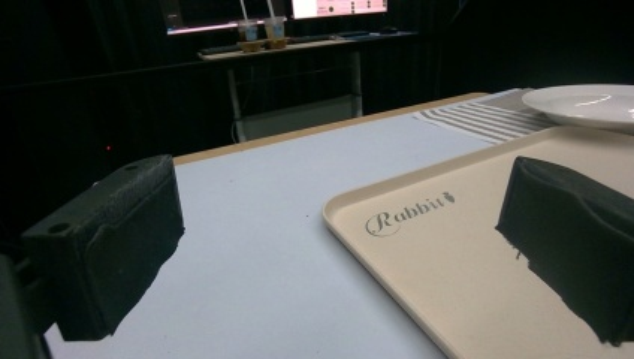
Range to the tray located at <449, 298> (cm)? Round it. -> 21
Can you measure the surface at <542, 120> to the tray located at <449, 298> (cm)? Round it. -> 43
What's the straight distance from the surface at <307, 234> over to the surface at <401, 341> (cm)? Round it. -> 13
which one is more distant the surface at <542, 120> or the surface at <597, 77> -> surface at <597, 77>
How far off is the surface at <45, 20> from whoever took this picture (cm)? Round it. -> 126
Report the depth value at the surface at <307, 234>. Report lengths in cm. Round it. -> 29
